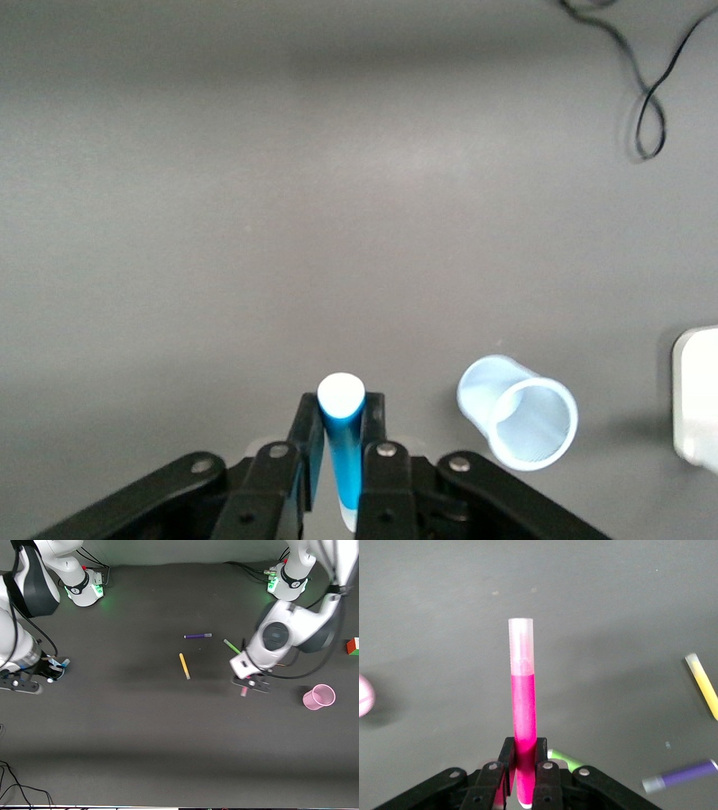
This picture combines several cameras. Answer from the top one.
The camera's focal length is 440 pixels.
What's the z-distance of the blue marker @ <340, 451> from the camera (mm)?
The depth is 155 mm.
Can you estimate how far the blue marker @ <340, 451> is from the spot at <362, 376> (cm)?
Straight line: 33.7 cm.
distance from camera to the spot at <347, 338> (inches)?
Looks like 18.9 in.
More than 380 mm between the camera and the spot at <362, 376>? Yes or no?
yes
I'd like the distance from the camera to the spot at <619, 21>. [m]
It's 0.485 m away.
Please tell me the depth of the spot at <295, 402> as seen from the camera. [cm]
That's 48.0 cm.
